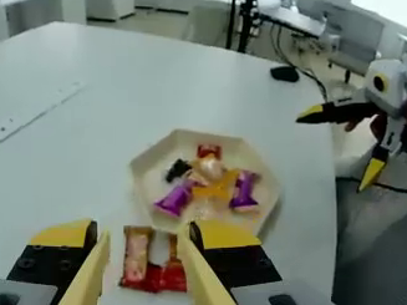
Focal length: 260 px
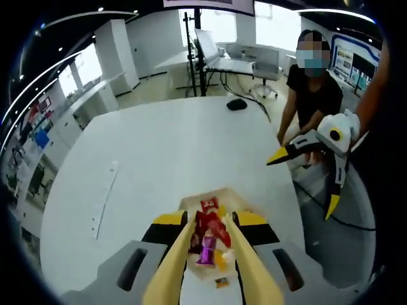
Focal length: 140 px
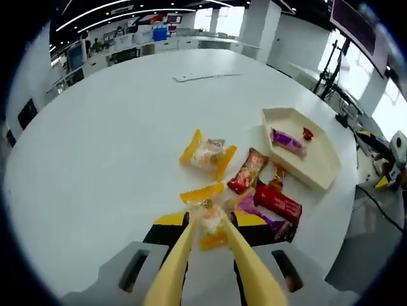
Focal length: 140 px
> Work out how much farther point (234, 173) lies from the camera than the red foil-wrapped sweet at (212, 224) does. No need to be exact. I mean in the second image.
11 cm
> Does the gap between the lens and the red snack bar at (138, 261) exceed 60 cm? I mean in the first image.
nope
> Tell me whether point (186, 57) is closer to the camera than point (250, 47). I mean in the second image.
yep
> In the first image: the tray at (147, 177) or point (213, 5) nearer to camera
the tray at (147, 177)
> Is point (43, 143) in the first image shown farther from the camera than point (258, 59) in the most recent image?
nope
